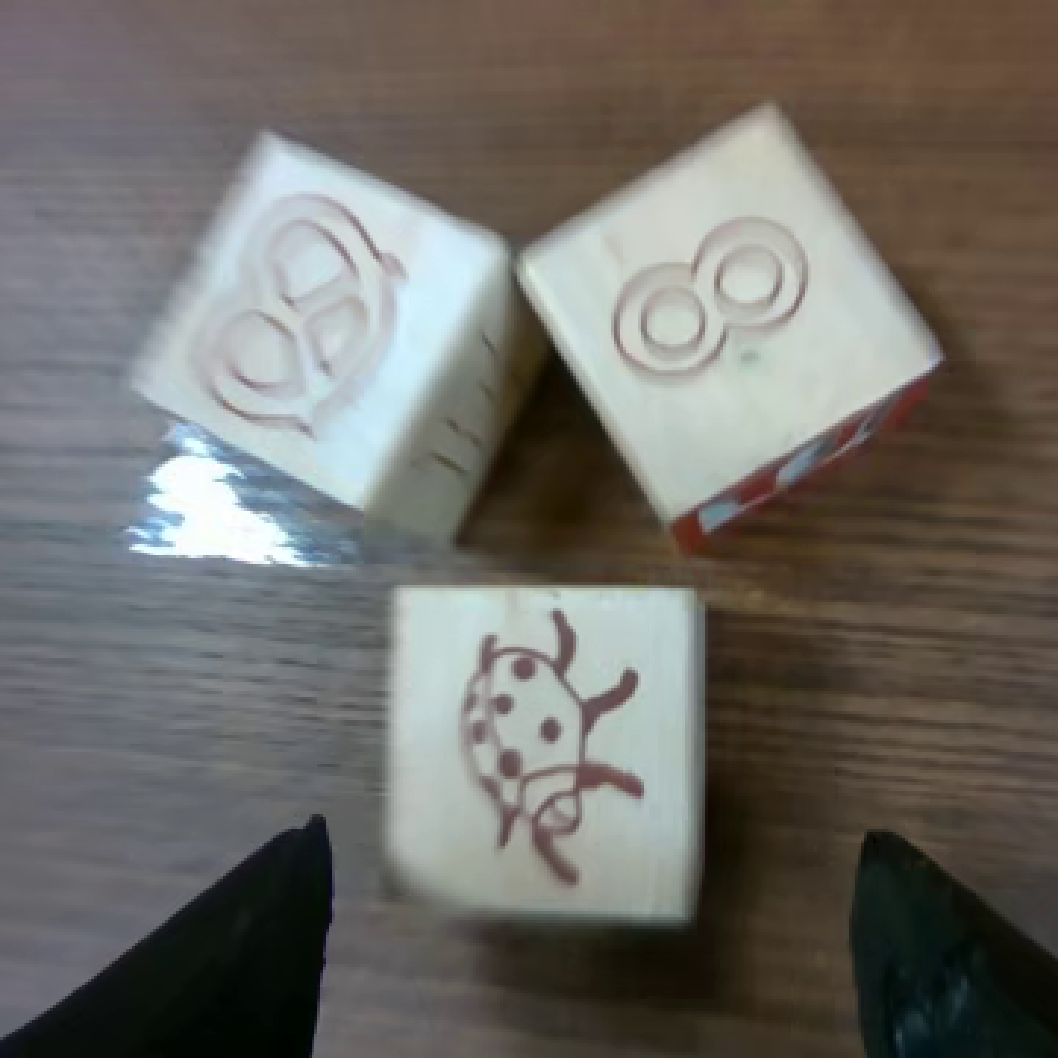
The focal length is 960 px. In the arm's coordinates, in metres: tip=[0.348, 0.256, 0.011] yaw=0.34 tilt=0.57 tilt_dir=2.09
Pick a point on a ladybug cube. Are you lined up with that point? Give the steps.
Ladybug cube: pixel (545, 824)
Going straight down, the gripper lands at: (588, 877)
Offset right in the picture ≈ -0.003 m
Offset up in the picture ≈ 0.006 m
Picture right, in the arm's axes = (cos(yaw), sin(yaw)) = (cos(0.34), sin(0.34)) = (0.943, 0.333)
Picture up, in the arm's axes = (-sin(yaw), cos(yaw)) = (-0.333, 0.943)
Move = offset right × picture right + offset up × picture up = -0.003 × (0.943, 0.333) + 0.006 × (-0.333, 0.943) = (-0.005, 0.005) m
New position = tip + move = (0.348, 0.256) + (-0.005, 0.005) = (0.343, 0.261) m
Length of the move = √((-0.005)² + 0.005²) = 0.007 m
Lined up (within 0.02 m)? 0.007 < 0.02, so yes
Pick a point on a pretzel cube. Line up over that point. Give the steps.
Pretzel cube: pixel (348, 342)
Going straight down, the gripper lands at: (588, 877)
Offset right in the picture ≈ -0.023 m
Offset up in the picture ≈ 0.052 m
Picture right, in the arm's axes = (cos(yaw), sin(yaw)) = (cos(0.34), sin(0.34)) = (0.943, 0.333)
Picture up, in the arm's axes = (-sin(yaw), cos(yaw)) = (-0.333, 0.943)
Move = offset right × picture right + offset up × picture up = -0.023 × (0.943, 0.333) + 0.052 × (-0.333, 0.943) = (-0.039, 0.041) m
New position = tip + move = (0.348, 0.256) + (-0.039, 0.041) = (0.309, 0.297) m
Length of the move = √((-0.039)² + 0.041²) = 0.057 m
Lined up before the move (within 0.02 m)? 0.057 ≥ 0.02, so no
